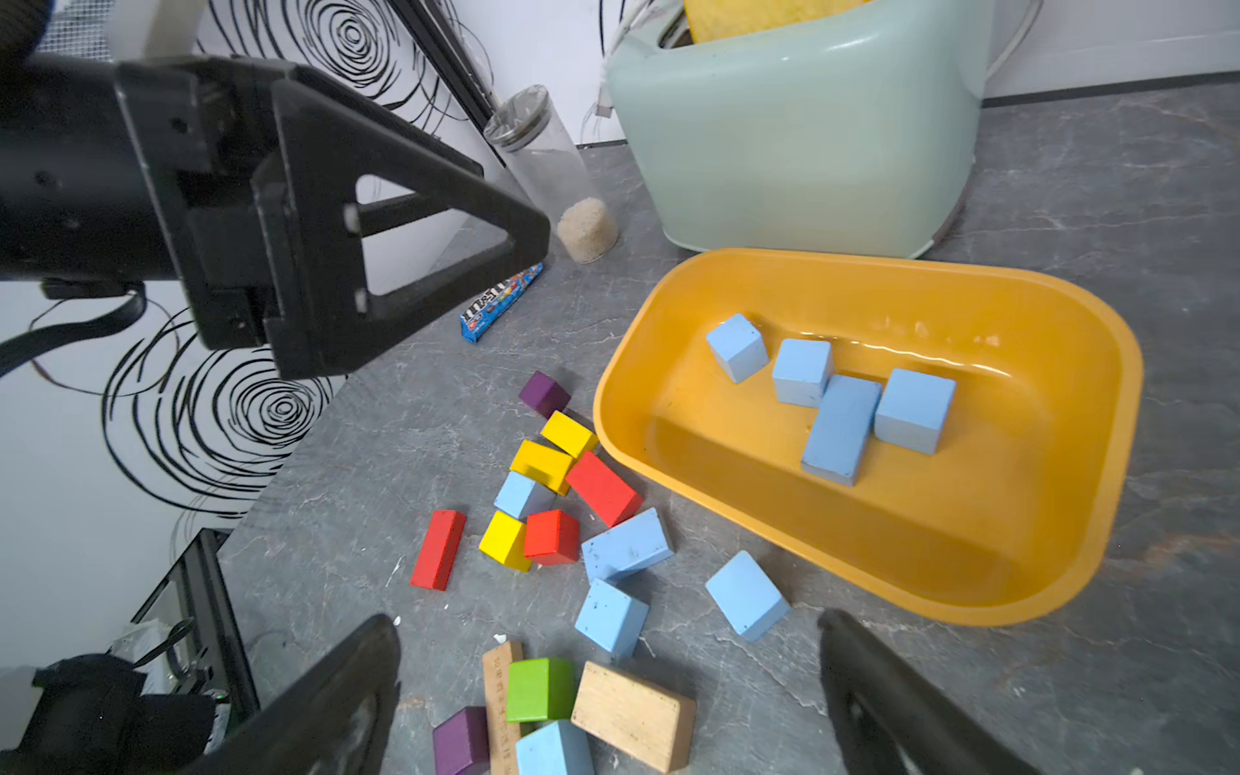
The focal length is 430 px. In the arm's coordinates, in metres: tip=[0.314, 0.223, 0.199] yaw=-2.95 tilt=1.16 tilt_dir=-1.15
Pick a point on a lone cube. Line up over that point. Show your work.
Lone cube: pixel (746, 593)
Going straight down, the gripper lands at: (769, 694)
Error right in the image ≈ 0.002 m
Error up in the image ≈ 0.040 m
Image right, in the arm's axes = (cos(yaw), sin(yaw)) = (cos(-2.95), sin(-2.95)) = (-0.982, -0.190)
Image up, in the arm's axes = (-sin(yaw), cos(yaw)) = (0.190, -0.982)
Move = error right × image right + error up × image up = 0.002 × (-0.982, -0.190) + 0.040 × (0.190, -0.982) = (0.006, -0.040) m
Goal = tip + move = (0.314, 0.223) + (0.006, -0.040) = (0.320, 0.183) m
Distance to move = √(0.006² + (-0.040)²) = 0.040 m
Lined up to begin with (within 0.02 m)? 0.040 ≥ 0.02, so no
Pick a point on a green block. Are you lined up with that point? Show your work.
Green block: pixel (541, 688)
Going straight down, the gripper lands at: (769, 694)
Error right in the image ≈ -0.126 m
Error up in the image ≈ 0.003 m
Image right, in the arm's axes = (cos(yaw), sin(yaw)) = (cos(-2.95), sin(-2.95)) = (-0.982, -0.190)
Image up, in the arm's axes = (-sin(yaw), cos(yaw)) = (0.190, -0.982)
Move = error right × image right + error up × image up = -0.126 × (-0.982, -0.190) + 0.003 × (0.190, -0.982) = (0.124, 0.021) m
Goal = tip + move = (0.314, 0.223) + (0.124, 0.021) = (0.438, 0.244) m
Distance to move = √(0.124² + 0.021²) = 0.126 m
Lined up (within 0.02 m)? 0.126 ≥ 0.02, so no
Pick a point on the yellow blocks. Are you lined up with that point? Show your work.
Yellow blocks: pixel (543, 464)
Going straight down, the gripper lands at: (769, 694)
Error right in the image ≈ -0.150 m
Error up in the image ≈ 0.152 m
Image right, in the arm's axes = (cos(yaw), sin(yaw)) = (cos(-2.95), sin(-2.95)) = (-0.982, -0.190)
Image up, in the arm's axes = (-sin(yaw), cos(yaw)) = (0.190, -0.982)
Move = error right × image right + error up × image up = -0.150 × (-0.982, -0.190) + 0.152 × (0.190, -0.982) = (0.176, -0.121) m
Goal = tip + move = (0.314, 0.223) + (0.176, -0.121) = (0.490, 0.102) m
Distance to move = √(0.176² + (-0.121)²) = 0.214 m
Lined up (within 0.02 m)? 0.214 ≥ 0.02, so no
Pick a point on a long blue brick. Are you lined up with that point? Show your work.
Long blue brick: pixel (628, 543)
Going straight down, the gripper lands at: (769, 694)
Error right in the image ≈ -0.073 m
Error up in the image ≈ 0.080 m
Image right, in the arm's axes = (cos(yaw), sin(yaw)) = (cos(-2.95), sin(-2.95)) = (-0.982, -0.190)
Image up, in the arm's axes = (-sin(yaw), cos(yaw)) = (0.190, -0.982)
Move = error right × image right + error up × image up = -0.073 × (-0.982, -0.190) + 0.080 × (0.190, -0.982) = (0.087, -0.065) m
Goal = tip + move = (0.314, 0.223) + (0.087, -0.065) = (0.401, 0.158) m
Distance to move = √(0.087² + (-0.065)²) = 0.109 m
Lined up (within 0.02 m)? 0.109 ≥ 0.02, so no
